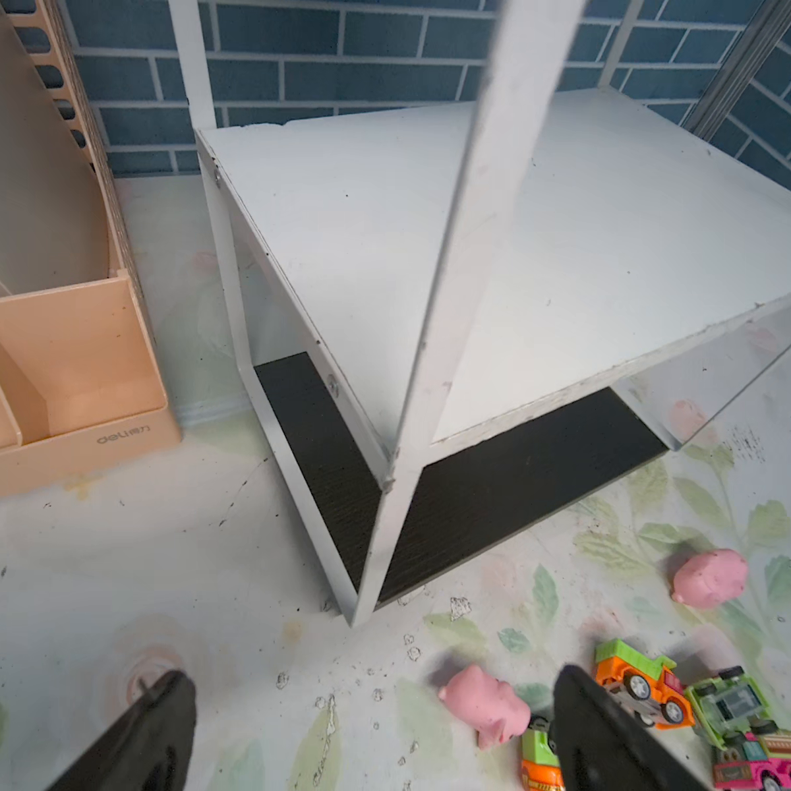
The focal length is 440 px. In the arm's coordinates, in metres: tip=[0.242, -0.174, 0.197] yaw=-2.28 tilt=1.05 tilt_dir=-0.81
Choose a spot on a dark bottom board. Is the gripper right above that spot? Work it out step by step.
Dark bottom board: pixel (489, 490)
Where the gripper would land: (316, 710)
Offset right in the picture ≈ 0.117 m
Offset up in the picture ≈ 0.128 m
Picture right, in the arm's axes = (cos(yaw), sin(yaw)) = (cos(-2.28), sin(-2.28)) = (-0.651, -0.759)
Picture up, in the arm's axes = (-sin(yaw), cos(yaw)) = (0.759, -0.651)
Move = offset right × picture right + offset up × picture up = 0.117 × (-0.651, -0.759) + 0.128 × (0.759, -0.651) = (0.021, -0.172) m
Goal = tip + move = (0.242, -0.174) + (0.021, -0.172) = (0.263, -0.346) m
Distance to move = √(0.021² + (-0.172)²) = 0.173 m
Lined up (within 0.02 m)? 0.173 ≥ 0.02, so no
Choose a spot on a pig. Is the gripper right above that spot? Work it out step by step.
Pig: pixel (476, 696)
Where the gripper would land: (316, 710)
Offset right in the picture ≈ 0.087 m
Offset up in the picture ≈ 0.005 m
Picture right, in the arm's axes = (cos(yaw), sin(yaw)) = (cos(-2.28), sin(-2.28)) = (-0.651, -0.759)
Picture up, in the arm's axes = (-sin(yaw), cos(yaw)) = (0.759, -0.651)
Move = offset right × picture right + offset up × picture up = 0.087 × (-0.651, -0.759) + 0.005 × (0.759, -0.651) = (-0.053, -0.069) m
Goal = tip + move = (0.242, -0.174) + (-0.053, -0.069) = (0.189, -0.243) m
Distance to move = √((-0.053)² + (-0.069)²) = 0.087 m
Lined up (within 0.02 m)? 0.087 ≥ 0.02, so no
